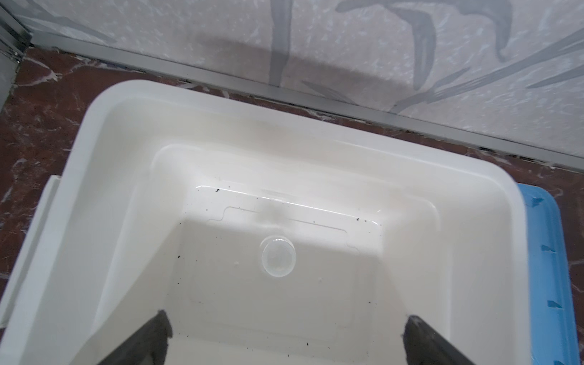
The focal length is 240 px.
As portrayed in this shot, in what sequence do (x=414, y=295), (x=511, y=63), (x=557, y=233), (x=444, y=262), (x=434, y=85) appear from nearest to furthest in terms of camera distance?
(x=444, y=262) → (x=414, y=295) → (x=511, y=63) → (x=434, y=85) → (x=557, y=233)

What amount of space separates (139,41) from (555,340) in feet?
2.393

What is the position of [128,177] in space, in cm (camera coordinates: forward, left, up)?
(20.6, 14.2, 0.4)

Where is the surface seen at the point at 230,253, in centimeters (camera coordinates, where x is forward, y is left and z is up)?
(31.2, 8.1, -8.7)

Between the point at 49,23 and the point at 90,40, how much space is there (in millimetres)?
51

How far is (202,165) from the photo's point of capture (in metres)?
0.275

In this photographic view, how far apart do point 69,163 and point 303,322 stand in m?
0.284

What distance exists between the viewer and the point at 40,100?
323 mm

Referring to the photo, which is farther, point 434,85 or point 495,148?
point 495,148

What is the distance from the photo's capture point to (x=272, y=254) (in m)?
0.319

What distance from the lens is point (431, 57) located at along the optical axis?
1.031ft

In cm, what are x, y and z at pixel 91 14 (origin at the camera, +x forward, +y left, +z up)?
(32.3, 26.8, 20.8)

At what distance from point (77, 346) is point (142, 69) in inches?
13.29

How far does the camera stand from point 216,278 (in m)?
0.302

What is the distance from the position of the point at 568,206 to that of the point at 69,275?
0.652 meters

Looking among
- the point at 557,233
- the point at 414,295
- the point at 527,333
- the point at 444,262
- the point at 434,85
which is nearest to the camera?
the point at 527,333

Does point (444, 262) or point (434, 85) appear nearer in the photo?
point (444, 262)

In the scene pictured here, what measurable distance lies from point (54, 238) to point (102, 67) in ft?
1.004

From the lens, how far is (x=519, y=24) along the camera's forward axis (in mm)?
265

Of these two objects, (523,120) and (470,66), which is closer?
(470,66)

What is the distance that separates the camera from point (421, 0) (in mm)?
255

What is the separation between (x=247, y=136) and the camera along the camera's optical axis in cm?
20.1

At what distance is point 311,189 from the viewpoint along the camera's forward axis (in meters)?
0.292
